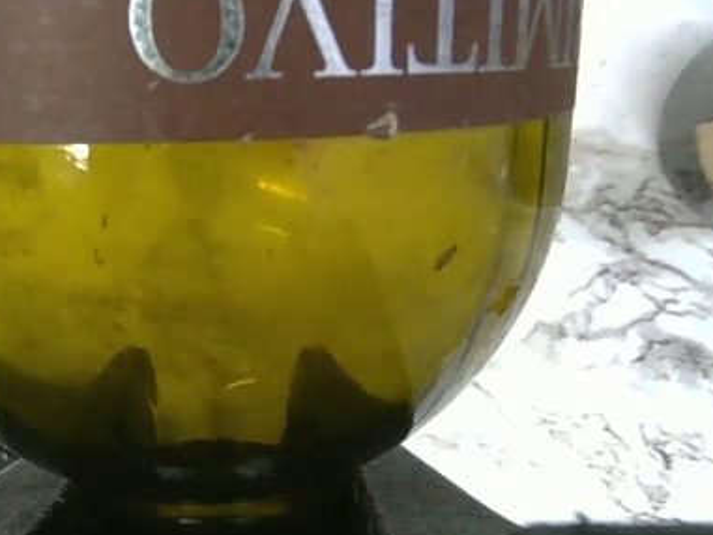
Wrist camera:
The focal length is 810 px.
Operator: camera to pixel (272, 221) distance pls
Robot: 0.070 metres
Operator: Could you tell me how far apart pixel (229, 438) and pixel (270, 247) really are?
Robot: 0.021 metres
Operator: What is the Euclidean distance between pixel (272, 221) and pixel (219, 380)?
Robot: 0.016 metres
Operator: Can you tell me whether pixel (670, 412) or pixel (229, 438) is closer to the camera?
Robot: Pixel (229, 438)
Operator: Which is the more faraway one, pixel (219, 380) or pixel (390, 449)?
Robot: Pixel (390, 449)
Operator: Work out how far pixel (270, 247) is from the camera's viewpoint.
Robot: 0.071 metres
Operator: Using depth, how far is pixel (390, 449) from pixel (474, 270)?
Robot: 0.025 metres
Operator: distance camera pixel (474, 270)
Robot: 0.085 metres
